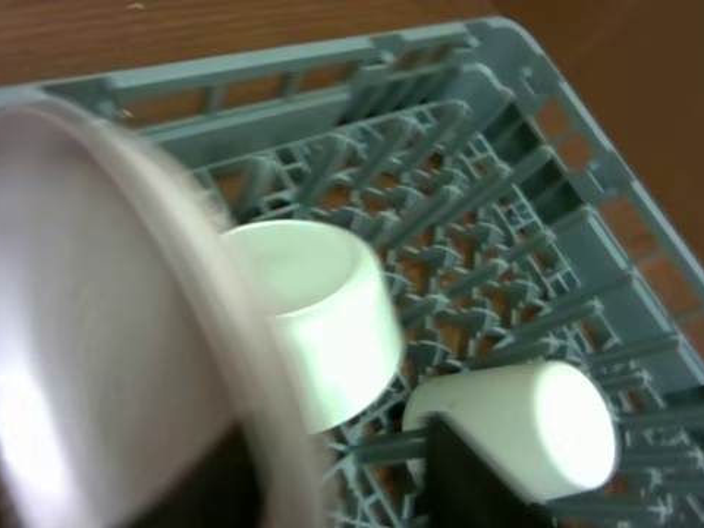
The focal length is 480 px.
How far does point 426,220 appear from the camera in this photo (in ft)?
1.079

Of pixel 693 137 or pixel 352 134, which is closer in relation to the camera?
pixel 352 134

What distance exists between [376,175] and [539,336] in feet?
0.579

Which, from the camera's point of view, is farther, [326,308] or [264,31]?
[264,31]

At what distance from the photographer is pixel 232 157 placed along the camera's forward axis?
31.8 cm

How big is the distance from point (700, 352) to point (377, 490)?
0.942 feet

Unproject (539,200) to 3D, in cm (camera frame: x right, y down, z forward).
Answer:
(16.8, -5.8, 43.1)

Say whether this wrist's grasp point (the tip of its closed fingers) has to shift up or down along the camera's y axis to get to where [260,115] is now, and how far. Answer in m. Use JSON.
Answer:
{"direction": "up", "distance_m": 0.127}

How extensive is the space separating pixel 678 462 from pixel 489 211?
22.3cm

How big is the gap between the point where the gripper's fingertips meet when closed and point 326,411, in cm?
9.5

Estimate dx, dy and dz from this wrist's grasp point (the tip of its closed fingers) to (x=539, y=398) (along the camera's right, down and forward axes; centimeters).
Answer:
(8.6, 2.6, 12.1)

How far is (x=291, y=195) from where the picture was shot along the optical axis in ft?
1.090

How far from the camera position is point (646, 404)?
0.418 meters

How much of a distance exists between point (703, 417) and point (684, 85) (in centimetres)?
34.1

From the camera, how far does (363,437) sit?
0.288 metres

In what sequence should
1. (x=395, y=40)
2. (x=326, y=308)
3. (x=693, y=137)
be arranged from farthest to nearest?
(x=693, y=137) → (x=395, y=40) → (x=326, y=308)

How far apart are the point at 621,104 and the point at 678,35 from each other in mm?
81

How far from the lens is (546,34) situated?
578mm

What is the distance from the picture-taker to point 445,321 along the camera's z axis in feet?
1.182

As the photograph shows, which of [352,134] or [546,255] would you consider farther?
[546,255]

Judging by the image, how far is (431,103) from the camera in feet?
1.409

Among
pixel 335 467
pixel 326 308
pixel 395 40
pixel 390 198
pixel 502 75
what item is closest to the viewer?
pixel 326 308

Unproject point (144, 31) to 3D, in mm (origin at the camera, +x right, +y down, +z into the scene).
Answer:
(-159, -178, 358)

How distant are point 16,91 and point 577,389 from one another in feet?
0.933

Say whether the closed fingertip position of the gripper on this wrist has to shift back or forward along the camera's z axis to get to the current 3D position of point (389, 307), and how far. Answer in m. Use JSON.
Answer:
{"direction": "forward", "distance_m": 0.128}

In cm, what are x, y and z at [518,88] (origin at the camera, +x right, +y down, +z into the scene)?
(14.1, -14.9, 40.4)

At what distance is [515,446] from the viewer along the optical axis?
8.51 inches
